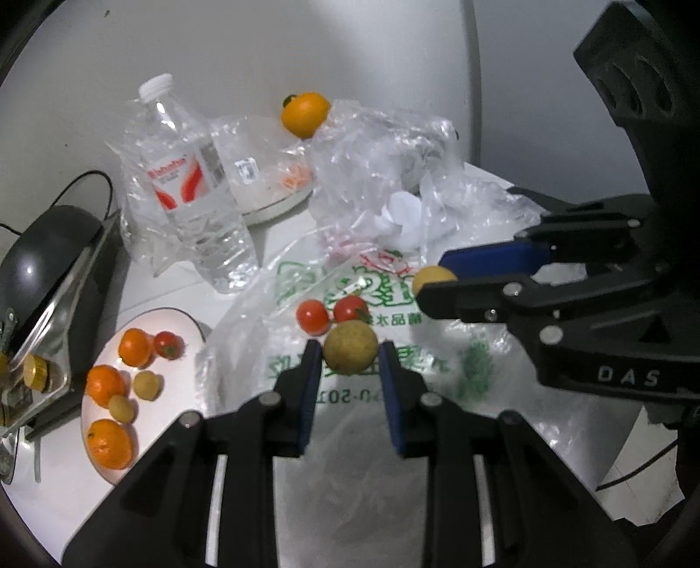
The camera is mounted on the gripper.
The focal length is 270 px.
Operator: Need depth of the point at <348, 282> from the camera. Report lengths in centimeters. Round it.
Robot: It's about 24 cm away.
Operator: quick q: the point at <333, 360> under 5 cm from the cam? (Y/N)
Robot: N.
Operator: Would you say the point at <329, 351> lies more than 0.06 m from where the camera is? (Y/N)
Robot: Y.
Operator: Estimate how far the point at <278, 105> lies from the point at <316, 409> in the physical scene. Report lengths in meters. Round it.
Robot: That's roughly 0.56 m.
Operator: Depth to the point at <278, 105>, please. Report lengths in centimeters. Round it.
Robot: Around 46 cm.
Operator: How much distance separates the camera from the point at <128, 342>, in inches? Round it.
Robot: Roughly 7 in from the viewpoint.
